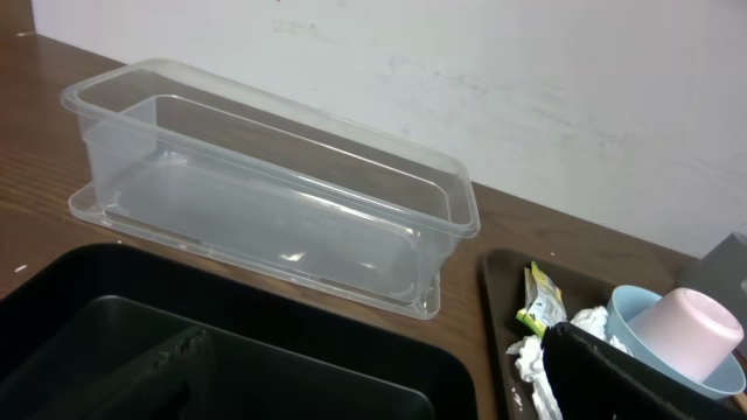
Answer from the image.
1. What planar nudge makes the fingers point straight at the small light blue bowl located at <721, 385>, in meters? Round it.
0.30 m right, 0.20 m down
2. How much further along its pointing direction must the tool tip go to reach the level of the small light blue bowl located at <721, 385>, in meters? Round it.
0.15 m
